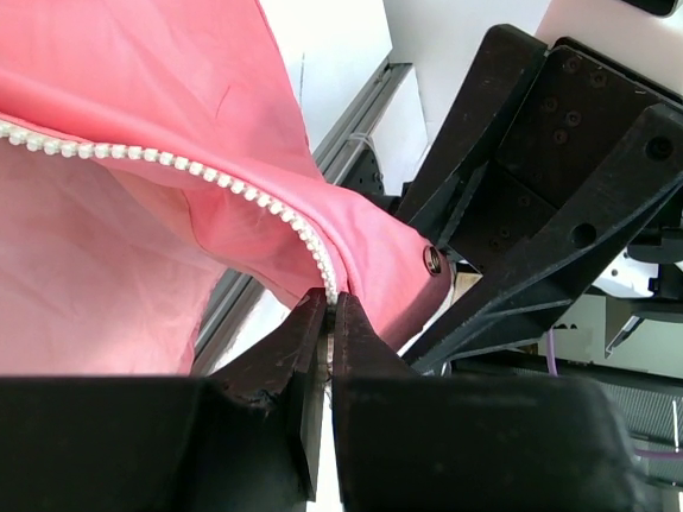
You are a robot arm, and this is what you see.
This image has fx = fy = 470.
How far away does point 384,87 sit from the point where this was shot, in cm?
64.0
Okay, how far behind point 209,82 does point 592,360 sit, in cm?
366.1
I'm trying to figure out if point 257,50 or point 478,106 is closer to the camera. Which?
point 478,106
What is the distance between the camera and point 581,351, in cm?
404.5
distance from camera to point 83,491, in cm?
3.0
How far from point 592,360 is point 478,106, in cm?
442.3
I want to know how far point 384,87 is from point 581,351. In cm, please.
411.4
how far is it point 209,82 to point 257,50
In cm, please.
6.2
